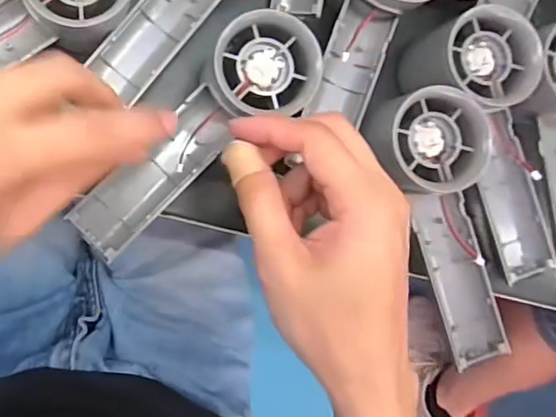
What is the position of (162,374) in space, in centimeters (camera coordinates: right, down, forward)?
(-9.6, 13.4, 44.1)

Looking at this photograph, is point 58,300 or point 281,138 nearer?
point 281,138

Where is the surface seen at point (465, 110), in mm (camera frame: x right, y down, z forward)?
(101, -56, 312)

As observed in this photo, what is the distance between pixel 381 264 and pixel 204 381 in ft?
0.906

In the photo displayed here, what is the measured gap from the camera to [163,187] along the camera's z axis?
289 millimetres

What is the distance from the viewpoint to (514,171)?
34.8 centimetres

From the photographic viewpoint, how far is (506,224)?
13.88 inches

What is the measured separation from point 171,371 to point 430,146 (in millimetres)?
274

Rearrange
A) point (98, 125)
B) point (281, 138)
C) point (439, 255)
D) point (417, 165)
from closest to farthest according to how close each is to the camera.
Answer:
point (98, 125) < point (281, 138) < point (417, 165) < point (439, 255)

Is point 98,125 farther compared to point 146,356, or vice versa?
point 146,356

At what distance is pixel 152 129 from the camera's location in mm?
202

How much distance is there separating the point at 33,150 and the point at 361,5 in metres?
0.217

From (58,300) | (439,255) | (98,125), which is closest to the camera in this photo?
(98,125)

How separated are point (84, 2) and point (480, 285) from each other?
0.902 ft

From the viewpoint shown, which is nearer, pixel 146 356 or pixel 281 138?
pixel 281 138

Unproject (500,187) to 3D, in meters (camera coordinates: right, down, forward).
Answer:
(0.130, -0.015, 0.349)

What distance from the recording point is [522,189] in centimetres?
34.9

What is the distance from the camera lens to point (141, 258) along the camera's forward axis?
0.443 metres

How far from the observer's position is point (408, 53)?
35.2 cm

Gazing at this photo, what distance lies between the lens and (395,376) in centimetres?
25.3

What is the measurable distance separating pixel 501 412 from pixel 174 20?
4.827 ft

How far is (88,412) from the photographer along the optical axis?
1.176ft

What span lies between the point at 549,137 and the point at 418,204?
103 mm
